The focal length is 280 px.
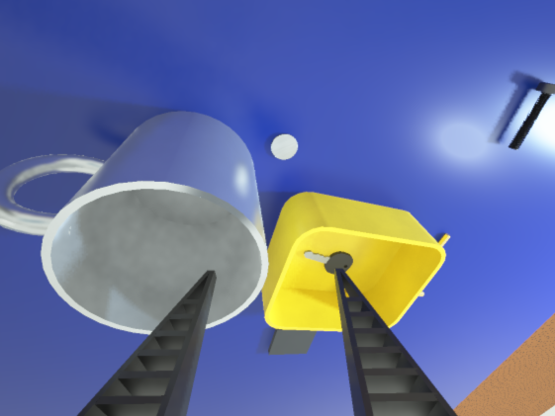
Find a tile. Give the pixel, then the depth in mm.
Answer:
(291, 341), 325 mm

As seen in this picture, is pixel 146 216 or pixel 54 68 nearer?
pixel 54 68

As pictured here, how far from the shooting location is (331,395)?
17.08 inches

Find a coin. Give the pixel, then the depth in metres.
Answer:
[284,146], 0.198 metres

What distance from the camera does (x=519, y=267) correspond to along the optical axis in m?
0.321

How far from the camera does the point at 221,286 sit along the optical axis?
0.164 meters

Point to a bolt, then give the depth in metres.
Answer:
(534, 112), 0.201 metres

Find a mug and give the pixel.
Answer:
(147, 230)

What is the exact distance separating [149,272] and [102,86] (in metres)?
0.112

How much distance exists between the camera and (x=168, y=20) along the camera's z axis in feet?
0.501

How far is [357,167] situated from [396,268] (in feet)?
0.388

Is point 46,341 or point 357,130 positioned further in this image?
point 46,341

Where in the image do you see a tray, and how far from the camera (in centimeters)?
[370, 269], 28.0 centimeters

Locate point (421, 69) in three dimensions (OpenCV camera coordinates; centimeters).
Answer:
(9.7, -9.3, 18.3)

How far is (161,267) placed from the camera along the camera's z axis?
0.583 feet

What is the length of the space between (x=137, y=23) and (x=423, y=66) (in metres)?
0.175

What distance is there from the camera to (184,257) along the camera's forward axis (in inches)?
7.49

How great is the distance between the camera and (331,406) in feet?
1.496

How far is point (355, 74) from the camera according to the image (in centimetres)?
17.9

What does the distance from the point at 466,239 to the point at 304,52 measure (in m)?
0.248

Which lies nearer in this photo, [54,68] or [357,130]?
[54,68]

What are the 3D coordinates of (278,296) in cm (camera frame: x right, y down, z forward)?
(0.2, 8.4, 26.4)

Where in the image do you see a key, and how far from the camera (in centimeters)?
[331,260], 26.0 centimeters
